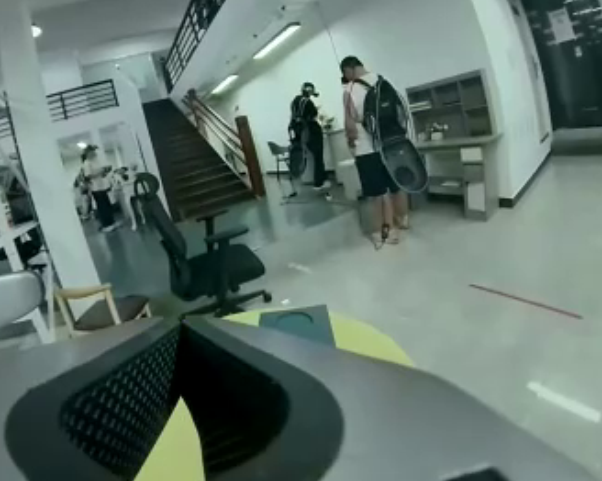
I'm wondering how far the spot at <364, 309> is from the teal container @ <296, 324>. Report lengths in meters. Format: JSON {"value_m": 1.29}
Which is nearest the camera out of the spot at <145, 309> and the spot at <221, 201>? Format: JSON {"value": "spot at <145, 309>"}
Looking at this photo, what's the depth of the spot at <406, 298>, in meters? Format: JSON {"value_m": 1.81}
So how far away from us is the teal container @ <296, 324> in this picture, in meters? Format: JSON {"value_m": 0.58}
Distance from camera: which is greater, the spot at <320, 188> or the spot at <316, 256>? Format: JSON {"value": "spot at <320, 188>"}
